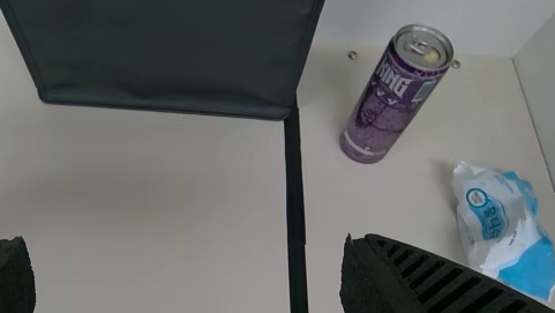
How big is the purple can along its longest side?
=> 157 millimeters
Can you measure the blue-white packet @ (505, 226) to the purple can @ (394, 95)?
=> 172 millimeters
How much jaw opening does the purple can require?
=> 56 millimeters
